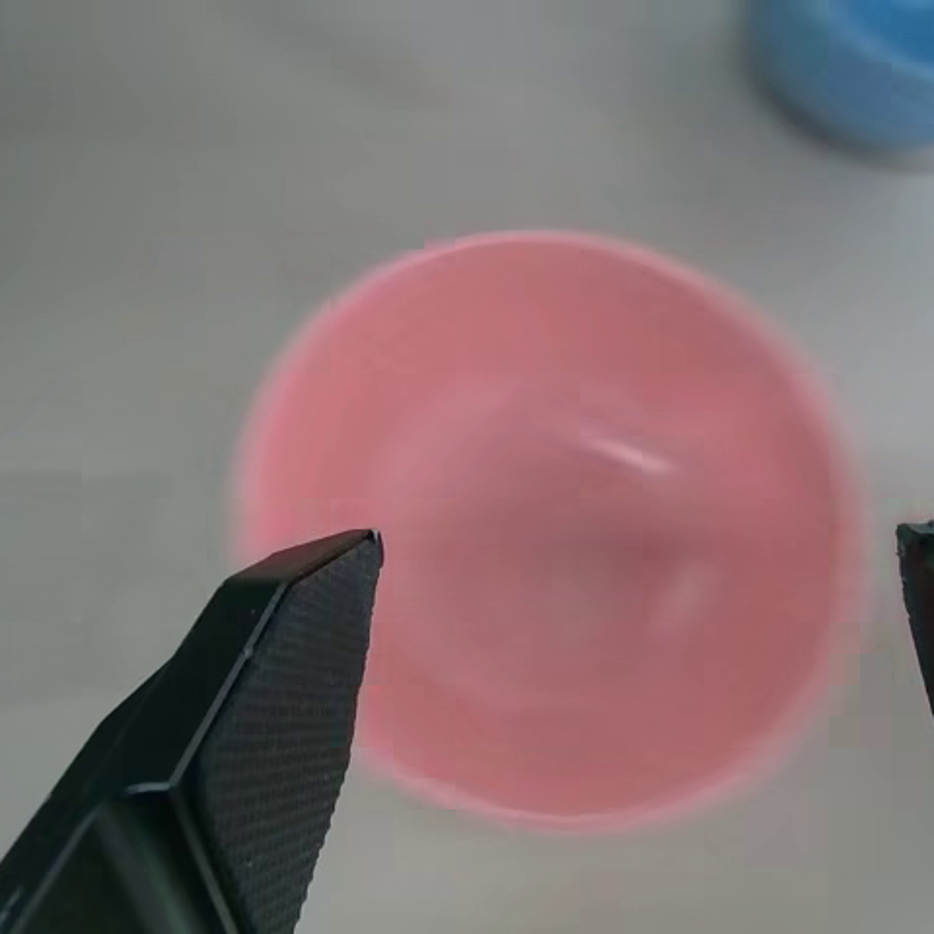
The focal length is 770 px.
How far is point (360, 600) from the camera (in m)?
0.10
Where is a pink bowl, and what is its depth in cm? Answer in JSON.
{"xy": [594, 462], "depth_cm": 22.3}
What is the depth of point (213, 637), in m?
0.07
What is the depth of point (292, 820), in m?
0.07
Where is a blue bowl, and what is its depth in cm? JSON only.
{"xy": [888, 72], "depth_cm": 24.5}
